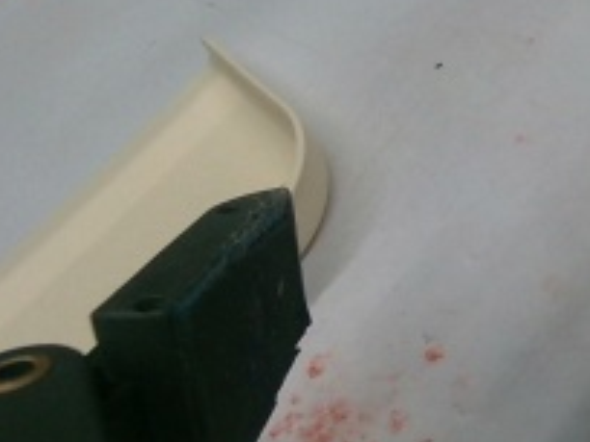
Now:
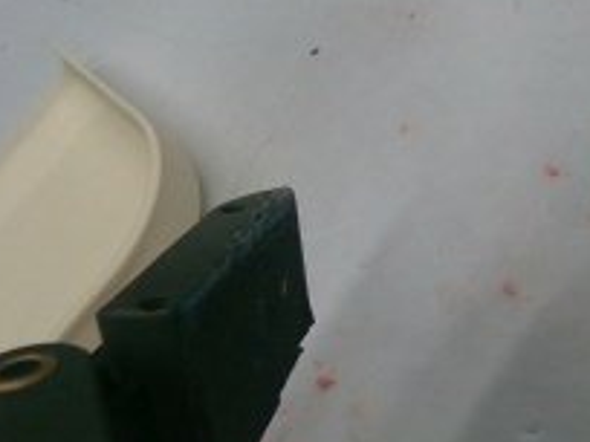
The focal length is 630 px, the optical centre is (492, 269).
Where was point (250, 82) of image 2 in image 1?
[377, 88]
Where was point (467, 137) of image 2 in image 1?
[577, 150]
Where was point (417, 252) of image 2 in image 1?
[526, 248]
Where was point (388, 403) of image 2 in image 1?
[492, 377]
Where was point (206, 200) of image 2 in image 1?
[332, 188]
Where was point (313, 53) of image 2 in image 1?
[437, 67]
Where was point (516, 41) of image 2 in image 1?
out of view
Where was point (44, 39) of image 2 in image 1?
[190, 38]
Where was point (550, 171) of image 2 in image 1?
out of view
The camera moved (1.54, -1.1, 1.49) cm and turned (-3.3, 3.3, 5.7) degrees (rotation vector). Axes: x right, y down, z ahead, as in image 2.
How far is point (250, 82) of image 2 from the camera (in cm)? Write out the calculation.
Same point in image 1: (377, 88)
Lens distortion: small
Corrected for the turn = (377, 88) rotated by (3.3, -3.3, -5.7) degrees = (317, 60)
Shift in x = 317 - 250 = 67 px
Pixels from centre = 317 - 492 = -175 px
Depth = (focal length · move right - pixels from centre · move ahead) / shift = (630 · 1.54 - (-175) · 1.49) / 67 = (970.2 - (-260.75)) / 67 = 1230.95 / 67 = 18.4 cm
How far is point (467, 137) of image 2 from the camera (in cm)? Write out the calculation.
Same point in image 1: (577, 150)
Lens distortion: small
Corrected for the turn = (577, 150) rotated by (3.3, -3.3, -5.7) degrees = (527, 107)
Shift in x = 527 - 467 = 60 px
Pixels from centre = 527 - 492 = 35 px
Depth = (focal length · move right - pixels from centre · move ahead) / shift = (630 · 1.54 - 35 · 1.49) / 60 = (970.2 - 52.15) / 60 = 918.05 / 60 = 15.3 cm
